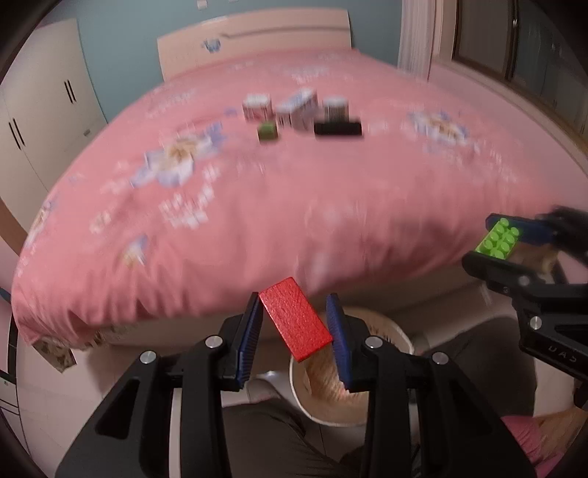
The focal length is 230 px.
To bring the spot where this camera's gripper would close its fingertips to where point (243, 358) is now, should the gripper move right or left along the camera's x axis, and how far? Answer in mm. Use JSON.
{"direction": "left", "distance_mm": 19}

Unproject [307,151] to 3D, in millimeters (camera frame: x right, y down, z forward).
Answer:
(17, -146, 335)

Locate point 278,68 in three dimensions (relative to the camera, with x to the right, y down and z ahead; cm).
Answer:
(-9.3, -89.7, 89.3)

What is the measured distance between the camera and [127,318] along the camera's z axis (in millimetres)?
223

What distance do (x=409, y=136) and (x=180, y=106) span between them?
770 mm

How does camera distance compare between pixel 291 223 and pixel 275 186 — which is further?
pixel 275 186

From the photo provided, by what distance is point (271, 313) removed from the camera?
10.4 centimetres

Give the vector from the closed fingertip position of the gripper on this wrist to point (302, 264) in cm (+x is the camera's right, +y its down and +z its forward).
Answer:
(0.6, -1.5, 9.5)

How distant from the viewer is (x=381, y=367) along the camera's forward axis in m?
0.062

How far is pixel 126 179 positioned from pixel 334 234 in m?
0.430

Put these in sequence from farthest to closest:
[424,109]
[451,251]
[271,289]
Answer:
[424,109] > [451,251] > [271,289]

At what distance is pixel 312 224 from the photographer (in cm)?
23.0

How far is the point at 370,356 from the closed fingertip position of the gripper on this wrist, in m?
0.066

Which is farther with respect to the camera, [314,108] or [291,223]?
[314,108]

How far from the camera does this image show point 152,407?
4.3cm

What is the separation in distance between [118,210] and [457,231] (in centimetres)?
51.6

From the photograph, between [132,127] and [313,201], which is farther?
[132,127]

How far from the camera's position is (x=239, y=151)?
347 millimetres

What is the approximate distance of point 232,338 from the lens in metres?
0.081

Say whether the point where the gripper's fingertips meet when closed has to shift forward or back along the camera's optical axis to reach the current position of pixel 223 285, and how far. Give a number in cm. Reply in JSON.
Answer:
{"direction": "forward", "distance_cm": 9.2}

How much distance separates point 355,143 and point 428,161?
12.7 centimetres

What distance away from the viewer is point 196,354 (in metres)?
0.067

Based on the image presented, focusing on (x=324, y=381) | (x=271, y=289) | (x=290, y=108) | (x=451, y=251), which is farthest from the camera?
(x=324, y=381)

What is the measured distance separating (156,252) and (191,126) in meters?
0.387

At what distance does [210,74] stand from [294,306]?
1.566 m

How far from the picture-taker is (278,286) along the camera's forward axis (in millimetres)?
112

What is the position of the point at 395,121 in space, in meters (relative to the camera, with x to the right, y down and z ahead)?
(0.218, -0.271, 0.409)
